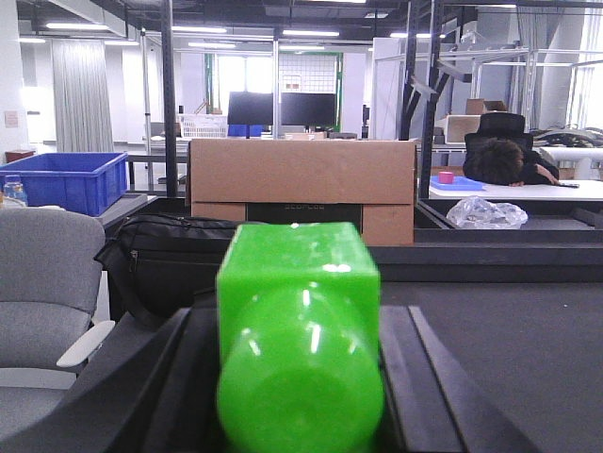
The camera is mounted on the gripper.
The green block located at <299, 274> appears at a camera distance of 88 mm.
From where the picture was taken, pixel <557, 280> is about 955 mm away.
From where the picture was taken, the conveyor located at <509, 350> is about 690 mm away.
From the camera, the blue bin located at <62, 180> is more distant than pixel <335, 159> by 500 mm.
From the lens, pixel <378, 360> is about 85 mm away.
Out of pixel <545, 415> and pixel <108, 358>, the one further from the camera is pixel <108, 358>.
